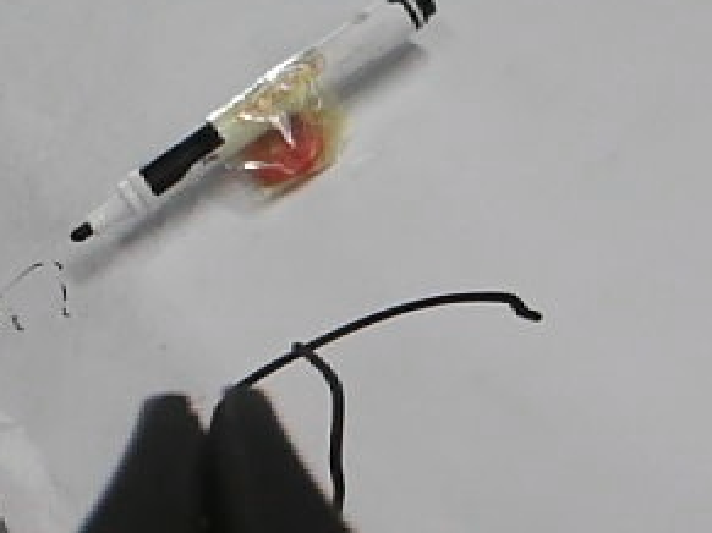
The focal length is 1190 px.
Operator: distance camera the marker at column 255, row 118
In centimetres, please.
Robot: Estimated at 39.1 centimetres.
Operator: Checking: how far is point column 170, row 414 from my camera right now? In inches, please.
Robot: I'd say 4.4 inches.
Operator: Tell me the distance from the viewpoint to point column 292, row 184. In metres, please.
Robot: 0.391 metres, roughly.
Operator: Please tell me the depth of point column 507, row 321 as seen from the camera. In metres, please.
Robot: Close to 0.344 metres.
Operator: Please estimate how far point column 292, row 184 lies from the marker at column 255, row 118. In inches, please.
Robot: About 1.0 inches, straight-line.
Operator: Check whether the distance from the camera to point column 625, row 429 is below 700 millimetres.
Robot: yes
